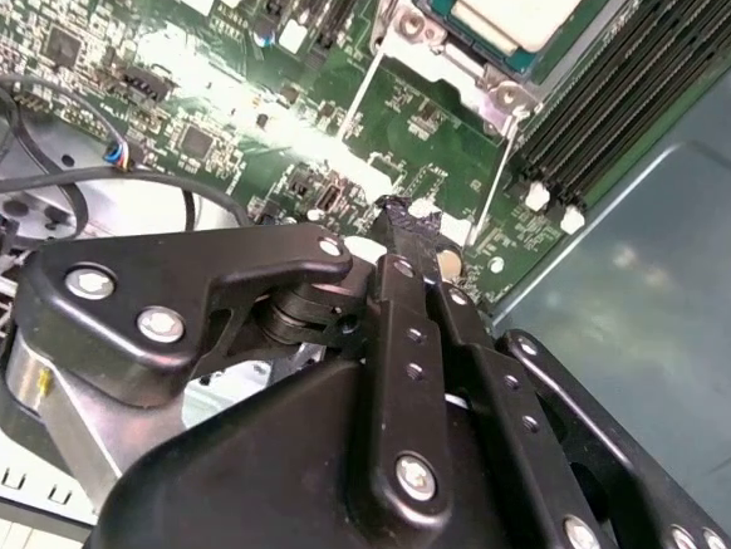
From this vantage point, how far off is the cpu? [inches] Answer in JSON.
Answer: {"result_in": 6.8}
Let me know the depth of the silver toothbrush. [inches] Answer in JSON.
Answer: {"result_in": null}
